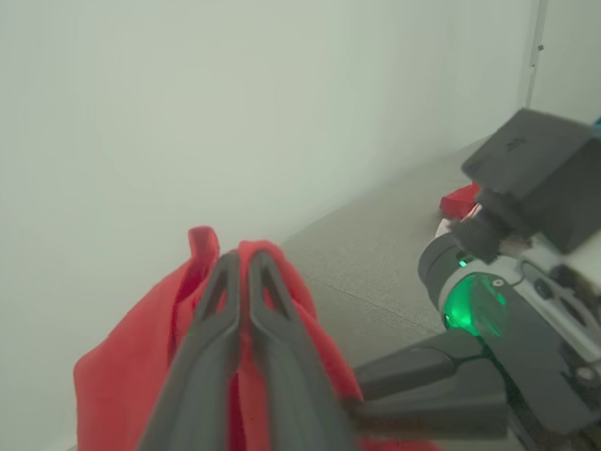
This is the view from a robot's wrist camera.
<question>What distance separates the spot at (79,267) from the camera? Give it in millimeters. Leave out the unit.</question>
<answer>553</answer>
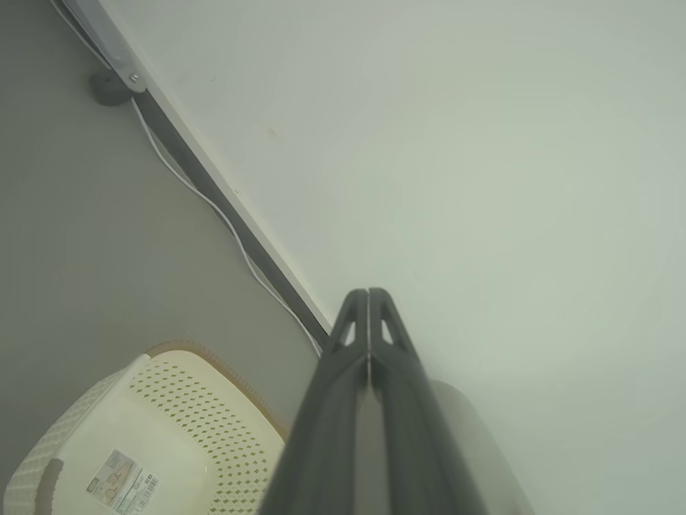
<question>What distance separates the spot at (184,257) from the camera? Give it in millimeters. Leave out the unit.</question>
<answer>682</answer>
